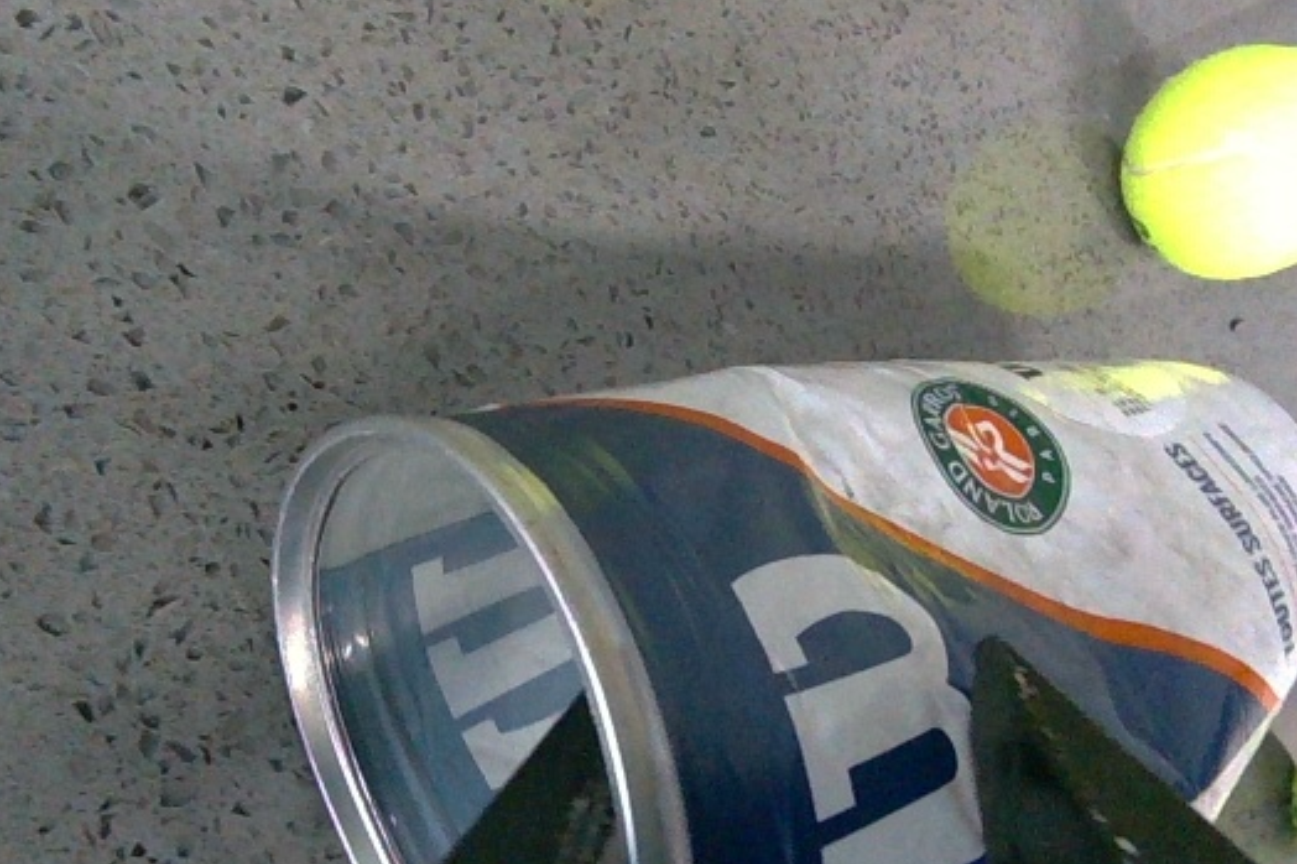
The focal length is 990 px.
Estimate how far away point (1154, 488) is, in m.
0.159
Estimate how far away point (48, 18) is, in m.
0.114
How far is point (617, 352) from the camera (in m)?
0.167
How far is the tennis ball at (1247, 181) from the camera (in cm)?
28.5
